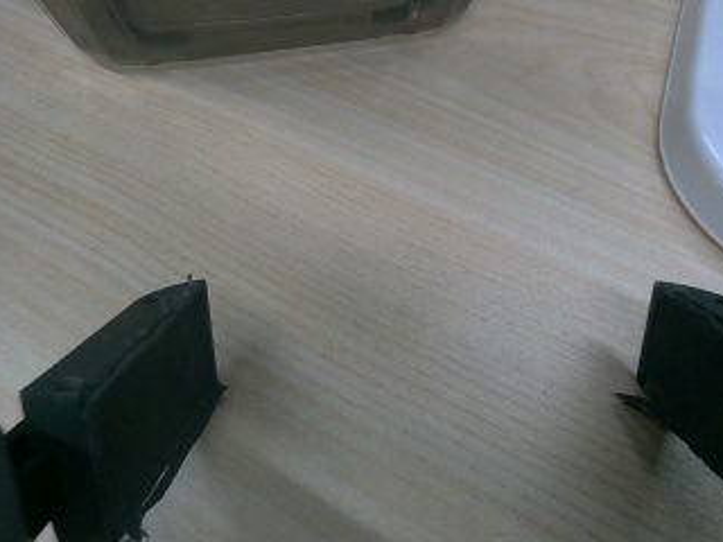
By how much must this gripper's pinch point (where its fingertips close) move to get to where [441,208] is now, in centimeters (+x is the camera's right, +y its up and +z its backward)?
(0.6, 2.4, -0.8)

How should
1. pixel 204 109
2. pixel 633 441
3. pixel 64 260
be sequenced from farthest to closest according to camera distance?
1. pixel 204 109
2. pixel 64 260
3. pixel 633 441

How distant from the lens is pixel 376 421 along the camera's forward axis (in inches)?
3.80

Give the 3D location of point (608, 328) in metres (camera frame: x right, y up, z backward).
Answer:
(0.054, -0.012, -0.104)

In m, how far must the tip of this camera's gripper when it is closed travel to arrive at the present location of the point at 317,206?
0.036

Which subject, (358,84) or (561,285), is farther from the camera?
(358,84)

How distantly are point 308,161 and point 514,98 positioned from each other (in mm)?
61

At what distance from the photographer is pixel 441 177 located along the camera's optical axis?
0.407 ft

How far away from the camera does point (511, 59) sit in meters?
0.143

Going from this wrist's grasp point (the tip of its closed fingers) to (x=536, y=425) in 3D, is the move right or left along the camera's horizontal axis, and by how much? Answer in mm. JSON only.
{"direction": "right", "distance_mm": 21}

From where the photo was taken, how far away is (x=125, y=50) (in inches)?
5.61

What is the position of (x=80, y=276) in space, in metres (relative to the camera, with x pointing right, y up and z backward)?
(-0.064, -0.001, -0.114)

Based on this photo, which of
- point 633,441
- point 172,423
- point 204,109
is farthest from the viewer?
point 204,109

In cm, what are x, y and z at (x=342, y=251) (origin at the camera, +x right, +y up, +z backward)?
(-0.4, 0.4, -11.5)

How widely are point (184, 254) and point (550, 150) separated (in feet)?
0.314

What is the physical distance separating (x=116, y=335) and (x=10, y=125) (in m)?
0.106

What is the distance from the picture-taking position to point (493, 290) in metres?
0.109

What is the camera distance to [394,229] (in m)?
0.117

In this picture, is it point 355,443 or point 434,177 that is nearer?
point 355,443

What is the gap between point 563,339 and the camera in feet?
0.337

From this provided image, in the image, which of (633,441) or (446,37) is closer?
(633,441)

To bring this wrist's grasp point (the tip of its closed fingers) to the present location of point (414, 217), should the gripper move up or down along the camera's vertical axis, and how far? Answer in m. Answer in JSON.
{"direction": "up", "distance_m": 0.021}

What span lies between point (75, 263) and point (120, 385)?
69mm

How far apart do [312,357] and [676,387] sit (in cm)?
6.7

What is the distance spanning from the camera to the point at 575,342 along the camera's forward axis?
102 millimetres

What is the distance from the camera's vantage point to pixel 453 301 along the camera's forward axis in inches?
4.25

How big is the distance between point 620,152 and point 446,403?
0.082 meters
